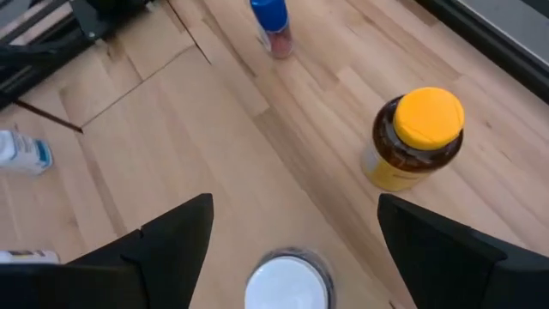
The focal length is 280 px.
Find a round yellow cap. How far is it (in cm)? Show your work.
Location: (430, 116)
Endpoints: (428, 87), (428, 149)
Size in pixels = 149 − 87 = 62 px
Real size ≈ 4.7 cm
Depth = focal length × real size ÷ size in pixels = 280 × 4.7 ÷ 62 = 21.2 cm
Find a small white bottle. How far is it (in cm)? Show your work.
Location: (26, 153)
Endpoints: (22, 172), (27, 137)
Size in pixels = √((27 − 22)² + (172 − 137)²) = 35 px
Real size ≈ 5.2 cm
Depth = focal length × real size ÷ size in pixels = 280 × 5.2 ÷ 35 = 41.6 cm
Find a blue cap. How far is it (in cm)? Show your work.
Location: (273, 17)
Endpoints: (256, 15), (287, 15)
Size in pixels = 287 − 256 = 31 px
Real size ≈ 3.8 cm
Depth = focal length × real size ÷ size in pixels = 280 × 3.8 ÷ 31 = 34.3 cm
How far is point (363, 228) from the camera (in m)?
0.316
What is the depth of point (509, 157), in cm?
30.8
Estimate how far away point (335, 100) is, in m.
0.368
